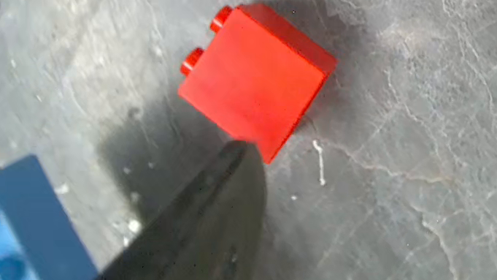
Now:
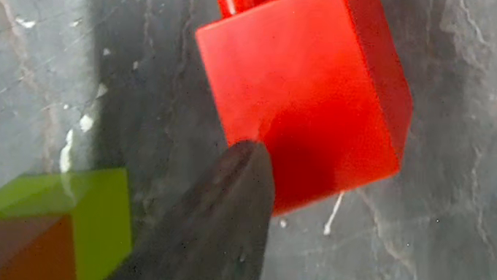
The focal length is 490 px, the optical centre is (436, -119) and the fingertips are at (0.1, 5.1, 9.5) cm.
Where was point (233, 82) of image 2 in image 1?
[216, 103]
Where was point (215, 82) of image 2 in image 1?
[205, 110]
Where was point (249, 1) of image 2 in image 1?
[198, 55]
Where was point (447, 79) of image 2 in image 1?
[347, 42]
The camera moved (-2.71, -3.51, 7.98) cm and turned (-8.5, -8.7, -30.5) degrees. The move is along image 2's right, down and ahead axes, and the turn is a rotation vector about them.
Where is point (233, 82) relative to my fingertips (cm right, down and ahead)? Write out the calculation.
In image 1: (216, 103)
Lens distortion: small
Corrected for the turn = (216, 103) rotated by (8.5, 8.7, 30.5) degrees = (249, -95)
Shift in y = -95 - 82 = -177 px
Pixels from centre = -95 - (-119) = 24 px
Depth = (focal length * move down - pixels from centre * move ahead) / shift = (490 * (-3.51) - 24 * 7.98) / (-177) = (-1719.9 - 191.52) / (-177) = -1911.42 / (-177) = 10.8 cm
Right of the camera ~ -4.5 cm
Down from the camera ~ 4.1 cm
Offset = (right, down, depth) - fingertips = (-4.5, 4.1, 10.8) - (0.1, 5.1, 9.5) = (-4.6, -1.0, 1.3) cm
Between the fingers? no
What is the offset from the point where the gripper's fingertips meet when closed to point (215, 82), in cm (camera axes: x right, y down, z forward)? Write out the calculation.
In image 1: (205, 110)
Lens distortion: small
Corrected for the turn = (205, 110) rotated by (8.5, 8.7, 30.5) degrees = (238, -95)
Shift in y = -95 - 82 = -177 px
Pixels from centre = -95 - (-119) = 24 px
Depth = (focal length * move down - pixels from centre * move ahead) / shift = (490 * (-3.51) - 24 * 7.98) / (-177) = (-1719.9 - 191.52) / (-177) = -1911.42 / (-177) = 10.8 cm
Right of the camera ~ -4.9 cm
Down from the camera ~ 4.1 cm
Offset = (right, down, depth) - fingertips = (-4.9, 4.1, 10.8) - (0.1, 5.1, 9.5) = (-5.0, -1.0, 1.3) cm
Between the fingers? no
